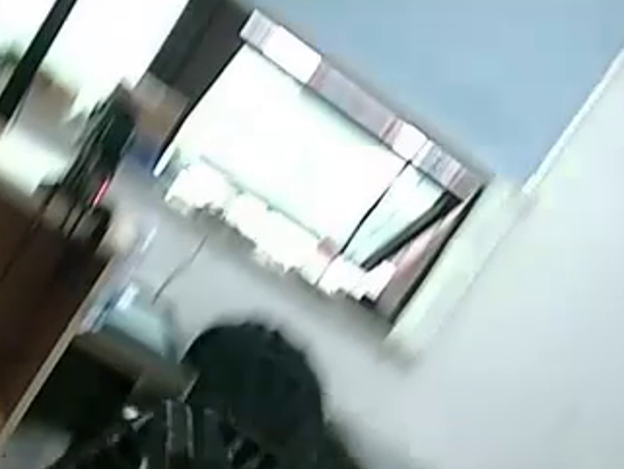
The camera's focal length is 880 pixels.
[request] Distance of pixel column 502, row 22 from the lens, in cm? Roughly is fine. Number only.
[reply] 253
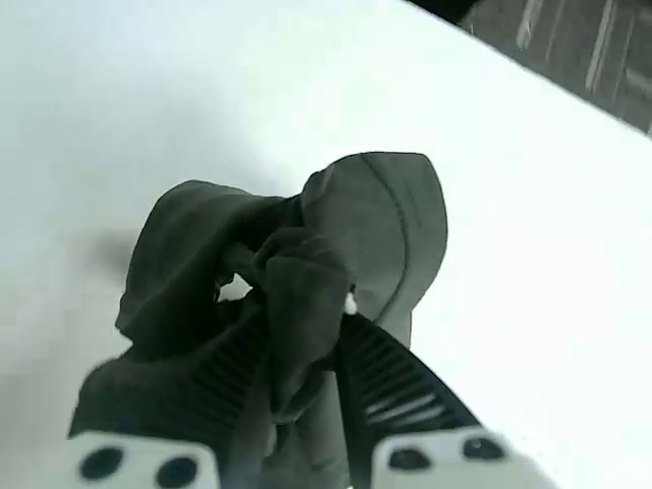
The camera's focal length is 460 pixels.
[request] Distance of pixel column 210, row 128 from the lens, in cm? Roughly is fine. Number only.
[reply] 33
